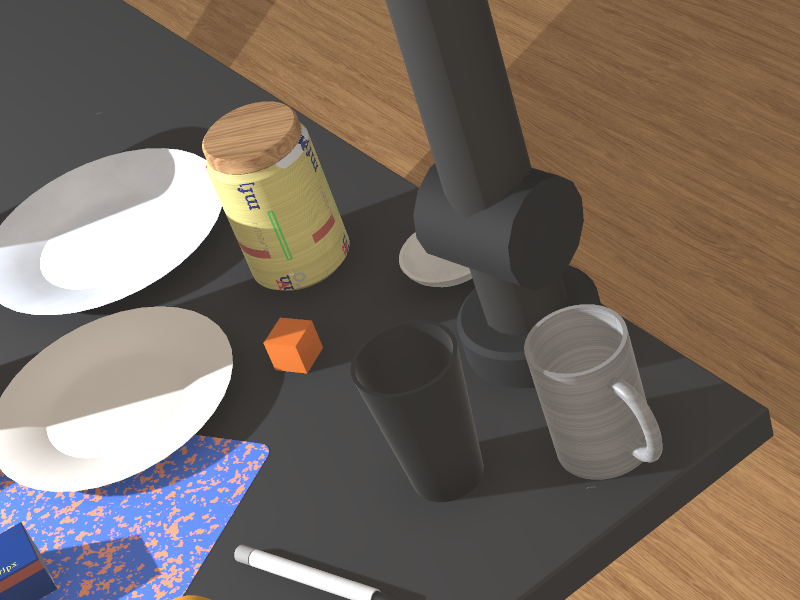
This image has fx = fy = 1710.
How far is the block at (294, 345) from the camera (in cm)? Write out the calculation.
Actual span ≈ 4.6 cm
Edges: (264, 342), (322, 348)
Span in the image = √((322 - 264)² + (348 - 342)²) = 58 px
Depth = focal length · actual span / span in the image = 1710 · 4.6 / 58 = 135.6 cm
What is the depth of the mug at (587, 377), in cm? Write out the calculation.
Actual span ≈ 11.5 cm
Edges: (565, 308), (618, 475)
Span in the image = √((618 - 565)² + (475 - 308)²) = 175 px
Depth = focal length · actual span / span in the image = 1710 · 11.5 / 175 = 112.4 cm
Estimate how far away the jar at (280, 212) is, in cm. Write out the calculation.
Actual span ≈ 15.2 cm
Edges: (240, 107), (309, 286)
Span in the image = √((309 - 240)² + (286 - 107)²) = 192 px
Depth = focal length · actual span / span in the image = 1710 · 15.2 / 192 = 135.4 cm
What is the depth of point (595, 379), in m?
1.071
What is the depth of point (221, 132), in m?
1.326
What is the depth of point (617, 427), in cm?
110.0
